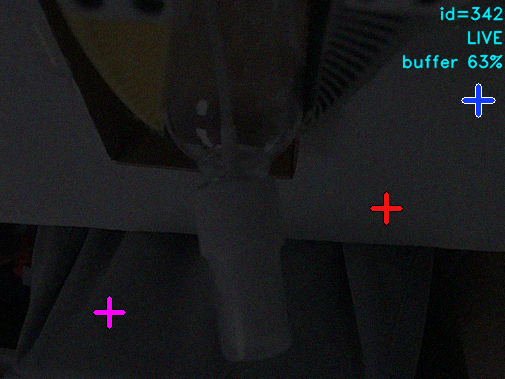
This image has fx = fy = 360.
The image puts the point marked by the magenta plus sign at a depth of 47.1cm.
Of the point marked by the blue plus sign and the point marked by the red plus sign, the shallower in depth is the point marked by the blue plus sign.
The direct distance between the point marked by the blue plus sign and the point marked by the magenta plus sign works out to 47.2cm.
